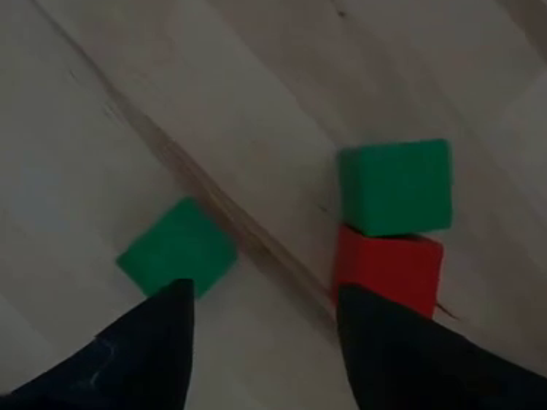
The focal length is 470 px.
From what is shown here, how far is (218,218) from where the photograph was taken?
0.614 ft

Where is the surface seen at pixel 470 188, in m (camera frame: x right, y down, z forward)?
(0.076, -0.006, 0.195)

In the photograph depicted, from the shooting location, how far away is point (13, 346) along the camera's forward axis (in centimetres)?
18.4

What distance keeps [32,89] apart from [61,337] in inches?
3.92

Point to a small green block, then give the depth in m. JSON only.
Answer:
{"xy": [180, 248], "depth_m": 0.170}

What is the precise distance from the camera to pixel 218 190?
0.186 metres

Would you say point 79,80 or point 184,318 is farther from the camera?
point 79,80

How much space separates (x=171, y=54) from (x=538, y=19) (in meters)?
0.140

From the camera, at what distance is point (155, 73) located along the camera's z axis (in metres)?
0.180

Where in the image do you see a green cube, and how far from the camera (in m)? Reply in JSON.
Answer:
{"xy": [396, 187], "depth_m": 0.162}

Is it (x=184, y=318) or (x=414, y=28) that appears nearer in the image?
(x=184, y=318)

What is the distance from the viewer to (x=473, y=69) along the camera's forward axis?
19.1cm

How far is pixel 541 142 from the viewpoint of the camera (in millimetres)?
196

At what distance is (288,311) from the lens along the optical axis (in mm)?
193

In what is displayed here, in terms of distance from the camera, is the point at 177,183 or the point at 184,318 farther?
the point at 177,183

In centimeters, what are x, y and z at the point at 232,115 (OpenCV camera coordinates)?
(-1.6, -3.4, 18.4)

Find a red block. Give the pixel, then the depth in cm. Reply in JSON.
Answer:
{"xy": [385, 272], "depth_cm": 16.3}

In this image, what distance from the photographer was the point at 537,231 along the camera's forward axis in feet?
0.654

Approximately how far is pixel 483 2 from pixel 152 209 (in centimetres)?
14.8

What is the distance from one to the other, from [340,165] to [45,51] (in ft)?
0.397
